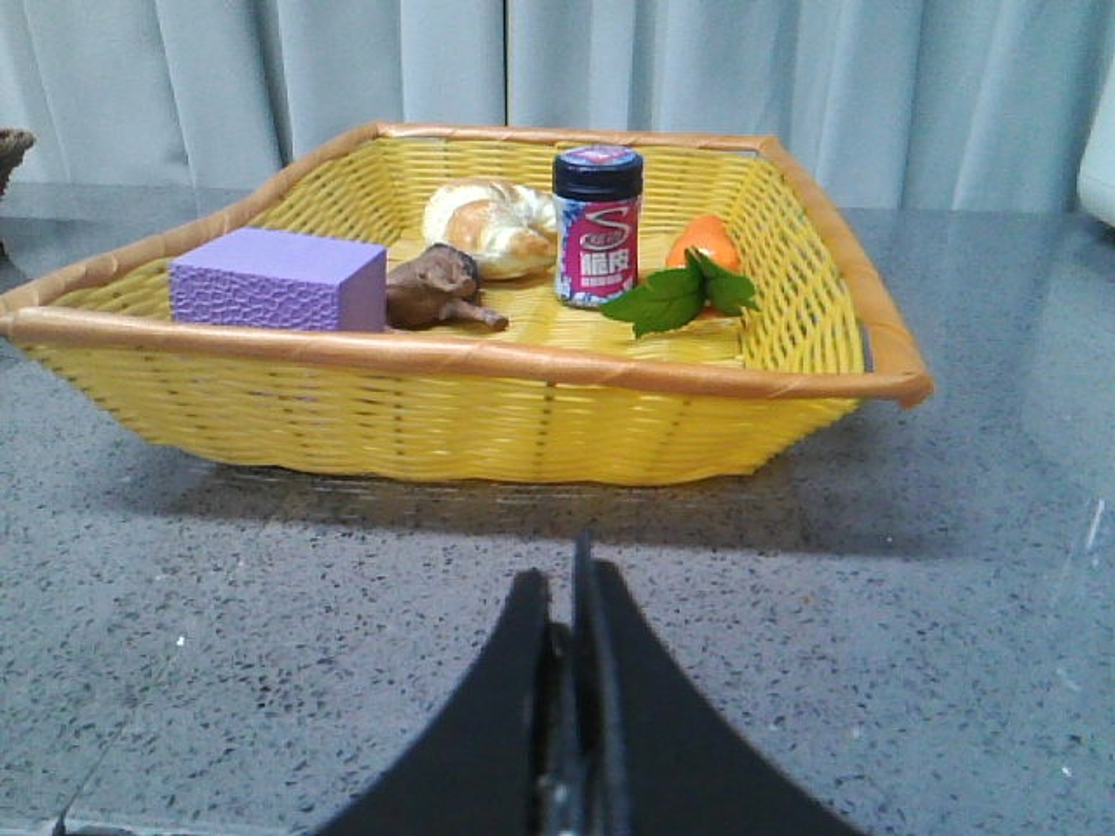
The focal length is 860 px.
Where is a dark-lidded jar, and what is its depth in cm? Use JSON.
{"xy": [600, 202], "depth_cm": 44.1}
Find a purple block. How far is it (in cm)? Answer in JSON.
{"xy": [281, 277], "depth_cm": 29.7}
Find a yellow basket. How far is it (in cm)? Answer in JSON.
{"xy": [455, 408], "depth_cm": 26.1}
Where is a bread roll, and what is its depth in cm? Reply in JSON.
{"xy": [490, 229], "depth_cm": 48.0}
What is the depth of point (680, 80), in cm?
70.4
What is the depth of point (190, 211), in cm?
69.0
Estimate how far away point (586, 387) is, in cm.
24.9
